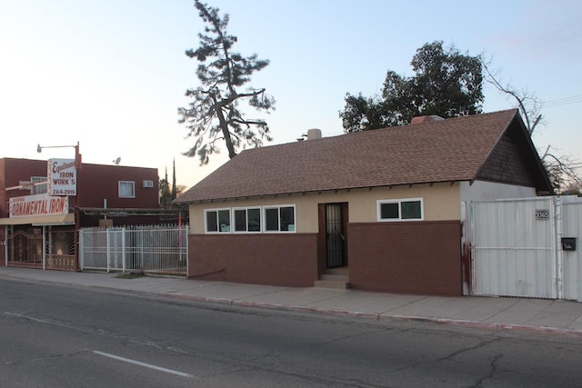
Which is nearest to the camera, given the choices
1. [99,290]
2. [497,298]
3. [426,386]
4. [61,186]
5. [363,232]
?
[426,386]

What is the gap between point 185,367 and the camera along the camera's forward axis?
746cm

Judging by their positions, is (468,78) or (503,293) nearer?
(503,293)

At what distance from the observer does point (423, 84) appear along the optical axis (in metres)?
33.0

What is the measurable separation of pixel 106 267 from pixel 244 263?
9.18 metres

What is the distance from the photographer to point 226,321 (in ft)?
38.0

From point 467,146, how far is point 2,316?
1282cm

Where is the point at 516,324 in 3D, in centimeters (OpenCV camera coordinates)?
(412, 240, 952)

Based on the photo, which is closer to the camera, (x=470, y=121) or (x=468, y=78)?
(x=470, y=121)

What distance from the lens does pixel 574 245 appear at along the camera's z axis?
11539mm

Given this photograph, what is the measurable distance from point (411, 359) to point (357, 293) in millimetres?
6530

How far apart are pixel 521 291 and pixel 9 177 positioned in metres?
29.0

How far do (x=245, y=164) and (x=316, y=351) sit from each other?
13.8 m

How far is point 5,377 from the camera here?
712 centimetres

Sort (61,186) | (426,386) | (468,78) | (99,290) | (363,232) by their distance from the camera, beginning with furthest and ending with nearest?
(468,78)
(61,186)
(99,290)
(363,232)
(426,386)

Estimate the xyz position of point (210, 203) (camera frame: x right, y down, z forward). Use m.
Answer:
(-2.98, 0.34, 19.30)

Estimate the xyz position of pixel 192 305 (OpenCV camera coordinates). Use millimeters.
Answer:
(-2719, 3083, 14344)

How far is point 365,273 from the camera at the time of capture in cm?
1472

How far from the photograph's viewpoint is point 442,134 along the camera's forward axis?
52.9ft

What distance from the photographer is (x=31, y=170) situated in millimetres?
31641

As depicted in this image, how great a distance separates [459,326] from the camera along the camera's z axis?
10047 mm

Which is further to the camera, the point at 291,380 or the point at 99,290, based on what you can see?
the point at 99,290

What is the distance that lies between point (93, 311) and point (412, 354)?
874 centimetres
